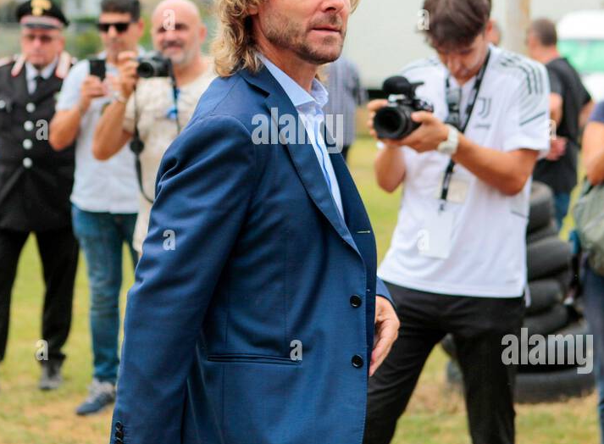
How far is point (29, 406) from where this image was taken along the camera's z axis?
7004 millimetres

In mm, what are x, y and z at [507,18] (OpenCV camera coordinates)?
(1178, -1166, 6808)

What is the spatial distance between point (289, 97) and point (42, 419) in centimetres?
454

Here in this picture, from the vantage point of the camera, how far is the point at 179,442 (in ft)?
8.52

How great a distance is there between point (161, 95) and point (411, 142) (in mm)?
2348

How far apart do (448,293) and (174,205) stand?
6.84ft

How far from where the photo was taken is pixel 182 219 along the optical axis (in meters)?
2.47

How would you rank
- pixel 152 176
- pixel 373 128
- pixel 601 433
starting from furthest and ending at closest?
pixel 152 176
pixel 601 433
pixel 373 128

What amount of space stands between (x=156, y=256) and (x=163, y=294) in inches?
3.3

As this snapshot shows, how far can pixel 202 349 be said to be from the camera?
2599 mm

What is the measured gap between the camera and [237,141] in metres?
2.47

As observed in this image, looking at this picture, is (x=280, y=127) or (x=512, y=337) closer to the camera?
(x=280, y=127)

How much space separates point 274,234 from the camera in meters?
2.55

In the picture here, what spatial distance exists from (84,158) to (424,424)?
245 cm

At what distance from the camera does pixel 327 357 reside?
103 inches

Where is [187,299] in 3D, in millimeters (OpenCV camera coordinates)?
(-234, 158, 2459)

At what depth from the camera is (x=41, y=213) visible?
23.7ft

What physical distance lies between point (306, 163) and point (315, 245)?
0.58ft

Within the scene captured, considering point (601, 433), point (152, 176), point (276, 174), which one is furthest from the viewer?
point (152, 176)

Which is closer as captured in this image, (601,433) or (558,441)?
(601,433)

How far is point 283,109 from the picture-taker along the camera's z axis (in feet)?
8.62

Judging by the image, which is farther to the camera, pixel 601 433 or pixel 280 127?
pixel 601 433

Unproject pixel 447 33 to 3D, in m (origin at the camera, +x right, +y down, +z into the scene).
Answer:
(0.54, -0.70, 4.40)
